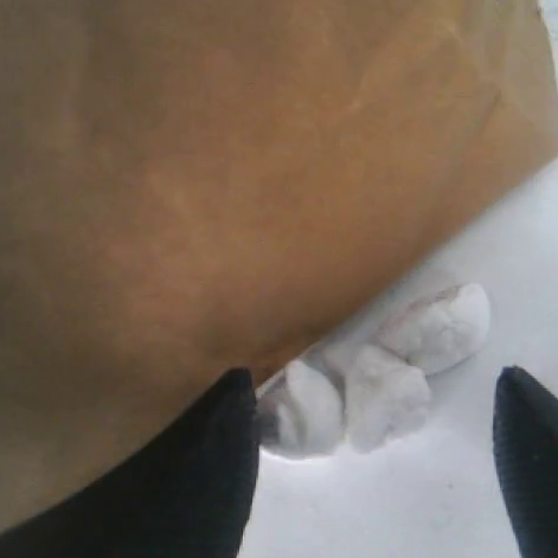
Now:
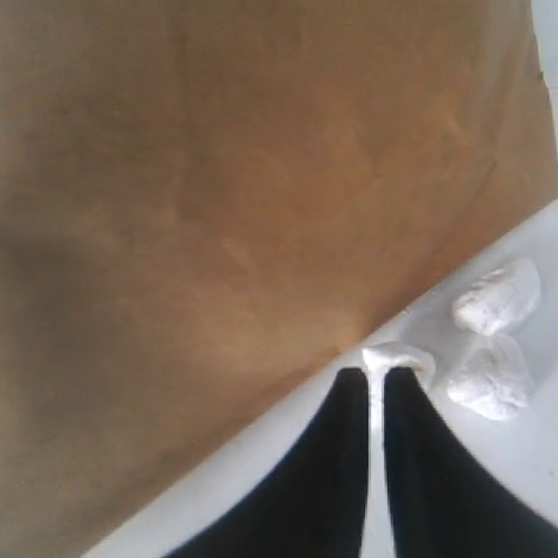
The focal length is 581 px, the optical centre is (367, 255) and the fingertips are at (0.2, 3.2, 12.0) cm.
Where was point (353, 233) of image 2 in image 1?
[328, 176]
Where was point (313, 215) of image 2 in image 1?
[273, 144]
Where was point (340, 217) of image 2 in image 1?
[310, 150]
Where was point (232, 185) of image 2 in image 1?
[156, 87]
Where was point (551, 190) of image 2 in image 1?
[555, 142]
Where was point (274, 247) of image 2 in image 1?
[220, 188]
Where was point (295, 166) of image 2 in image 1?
[247, 66]
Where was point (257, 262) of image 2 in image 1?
[199, 210]
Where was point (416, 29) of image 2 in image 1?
out of view
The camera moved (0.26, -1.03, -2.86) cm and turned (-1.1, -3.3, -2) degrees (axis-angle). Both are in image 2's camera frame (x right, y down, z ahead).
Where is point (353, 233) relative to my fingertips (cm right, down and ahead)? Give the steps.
Same point in image 1: (328, 176)
Lens distortion: small
Corrected for the turn = (328, 176) rotated by (1.1, 3.3, 2) degrees = (364, 164)
Parallax in y = 164 - 233 = -69 px
Pixels from centre = 164 - 255 = -91 px
Depth = (focal length * move down - pixels from centre * move ahead) / parallax = (581 * (-1.03) - (-91) * (-2.86)) / (-69) = (-598.43 - 260.26) / (-69) = -858.69 / (-69) = 12.4 cm
Right of the camera = (x - centre x) * depth / focal length = (353 - 367) * 12.4 / 581 = -0.3 cm
Down from the camera = (y - centre y) * depth / focal length = (233 - 255) * 12.4 / 581 = -0.5 cm
Offset = (right, down, depth) - fingertips = (-0.3, -0.5, 12.4) - (0.2, 3.2, 12.0) = (-0.5, -3.7, 0.4) cm
Would the fingertips close on that exact spot? no
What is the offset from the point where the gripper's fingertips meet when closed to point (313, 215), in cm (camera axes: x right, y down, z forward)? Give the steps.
Same point in image 1: (273, 144)
Lens distortion: small
Corrected for the turn = (273, 144) rotated by (1.1, 3.3, 2) degrees = (311, 131)
Parallax in y = 131 - 215 = -84 px
Pixels from centre = 131 - 255 = -124 px
Depth = (focal length * move down - pixels from centre * move ahead) / parallax = (581 * (-1.03) - (-124) * (-2.86)) / (-84) = (-598.43 - 354.64) / (-84) = -953.07 / (-84) = 11.3 cm
Right of the camera = (x - centre x) * depth / focal length = (313 - 367) * 11.3 / 581 = -1.1 cm
Down from the camera = (y - centre y) * depth / focal length = (215 - 255) * 11.3 / 581 = -0.8 cm
Offset = (right, down, depth) - fingertips = (-1.1, -0.8, 11.3) - (0.2, 3.2, 12.0) = (-1.3, -4.0, -0.7) cm
Would the fingertips close on that exact spot? no
